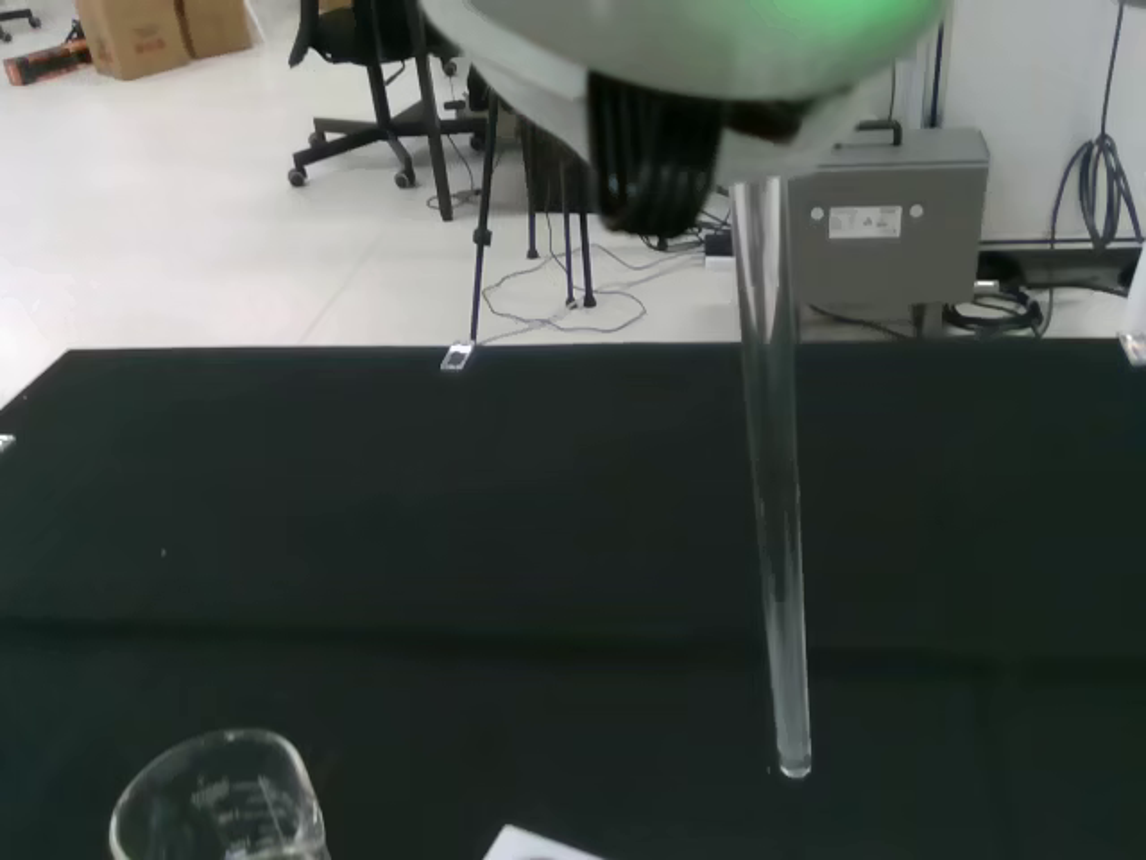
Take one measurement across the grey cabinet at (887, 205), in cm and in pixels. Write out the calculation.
Physical size ≈ 31.9 cm
Endpoints: (887, 142), (887, 303)
Size in the image = 303 - 142 = 161 px
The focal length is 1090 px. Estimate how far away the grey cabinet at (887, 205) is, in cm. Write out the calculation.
Distance from the camera = focal length · physical size / size in the image = 1090 · 31.9 / 161 = 216.0 cm
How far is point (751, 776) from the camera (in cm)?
49.6
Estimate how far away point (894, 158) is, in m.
2.147
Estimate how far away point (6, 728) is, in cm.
56.1
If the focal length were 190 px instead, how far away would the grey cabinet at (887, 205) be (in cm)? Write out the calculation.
Distance from the camera = focal length · physical size / size in the image = 190 · 31.9 / 161 = 37.6 cm
